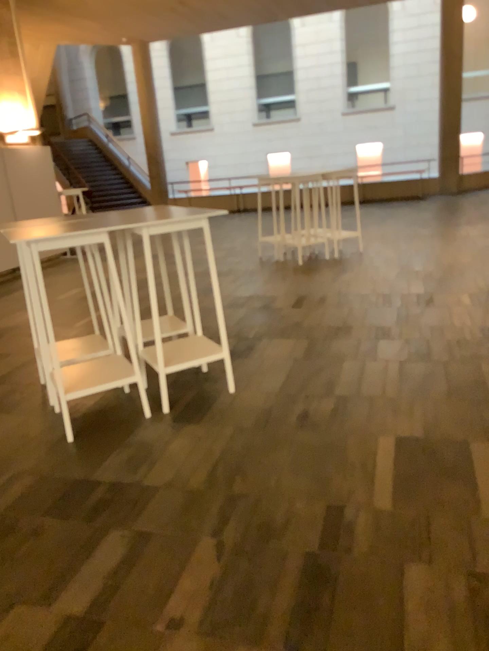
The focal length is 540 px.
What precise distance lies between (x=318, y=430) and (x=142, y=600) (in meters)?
1.36

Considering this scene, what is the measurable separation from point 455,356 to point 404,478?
1614mm

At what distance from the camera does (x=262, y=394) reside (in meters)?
3.46

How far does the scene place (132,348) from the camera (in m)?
3.46

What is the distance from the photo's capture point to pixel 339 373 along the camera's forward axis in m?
3.66

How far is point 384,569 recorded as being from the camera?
194 cm

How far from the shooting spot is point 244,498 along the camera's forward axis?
242 cm

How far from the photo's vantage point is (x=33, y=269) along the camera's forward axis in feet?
10.7

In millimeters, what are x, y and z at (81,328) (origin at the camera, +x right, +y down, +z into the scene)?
(-1325, 80, 4402)

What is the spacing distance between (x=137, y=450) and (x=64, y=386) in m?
0.59

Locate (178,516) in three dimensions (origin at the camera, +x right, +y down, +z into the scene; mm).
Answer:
(-283, 860, 2334)

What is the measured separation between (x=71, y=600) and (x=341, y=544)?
3.33 feet

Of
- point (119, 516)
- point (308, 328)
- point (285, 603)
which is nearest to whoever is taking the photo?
point (285, 603)

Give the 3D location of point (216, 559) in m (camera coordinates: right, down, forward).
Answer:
(-0.10, 0.93, 2.06)

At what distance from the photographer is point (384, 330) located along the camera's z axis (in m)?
4.43

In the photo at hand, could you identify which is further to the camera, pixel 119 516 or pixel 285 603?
pixel 119 516

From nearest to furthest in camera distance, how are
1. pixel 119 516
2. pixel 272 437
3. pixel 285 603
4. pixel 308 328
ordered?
1. pixel 285 603
2. pixel 119 516
3. pixel 272 437
4. pixel 308 328

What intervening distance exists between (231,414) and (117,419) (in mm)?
694

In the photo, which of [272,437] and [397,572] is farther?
[272,437]

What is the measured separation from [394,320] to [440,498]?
2502 millimetres

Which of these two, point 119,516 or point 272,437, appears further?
point 272,437

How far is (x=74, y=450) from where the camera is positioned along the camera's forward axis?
295 centimetres

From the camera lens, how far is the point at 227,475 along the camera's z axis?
8.55 feet
